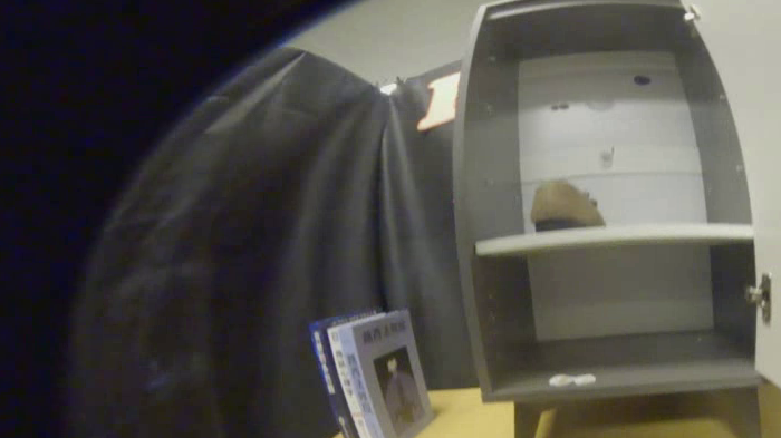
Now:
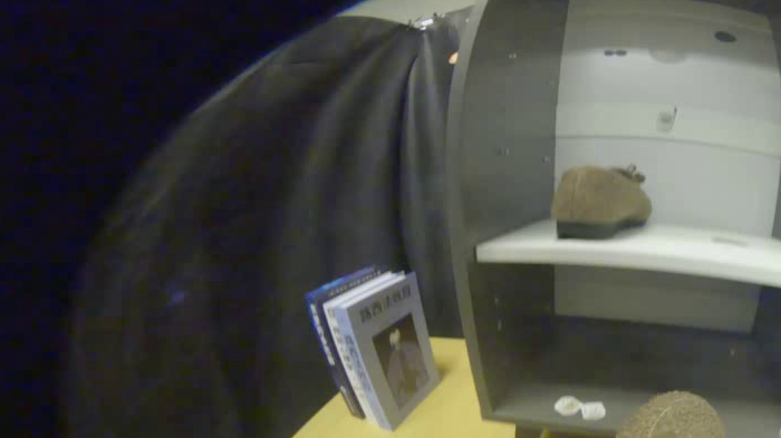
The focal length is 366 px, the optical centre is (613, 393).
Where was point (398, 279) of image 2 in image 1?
[393, 314]
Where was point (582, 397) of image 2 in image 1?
[573, 373]
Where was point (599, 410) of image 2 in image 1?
[590, 378]
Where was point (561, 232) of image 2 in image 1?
[540, 228]
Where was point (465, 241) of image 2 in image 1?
[466, 243]
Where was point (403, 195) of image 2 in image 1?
[384, 260]
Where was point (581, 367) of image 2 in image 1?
[568, 362]
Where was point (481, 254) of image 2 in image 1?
[479, 248]
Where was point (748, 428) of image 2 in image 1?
[729, 374]
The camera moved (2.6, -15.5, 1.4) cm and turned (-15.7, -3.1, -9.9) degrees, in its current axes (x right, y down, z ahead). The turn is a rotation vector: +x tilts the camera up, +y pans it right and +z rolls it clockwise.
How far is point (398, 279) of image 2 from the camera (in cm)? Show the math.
In image 1: (393, 314)
Lens distortion: too large to triangulate
Depth: about 45.6 cm
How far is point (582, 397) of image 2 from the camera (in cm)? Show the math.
In image 1: (573, 373)
Lens distortion: small
Corrected for the turn = (573, 373) rotated by (15.7, 3.1, 9.9) degrees = (605, 264)
Shift in y = 264 - 397 = -133 px
Pixels from centre = 264 - 393 = -129 px
Depth = (focal length * move down - pixels from centre * move ahead) / shift = (366 * (-15.5) - (-129) * 1.4) / (-133) = (-5673 - (-180.6)) / (-133) = -5492.4 / (-133) = 41.3 cm
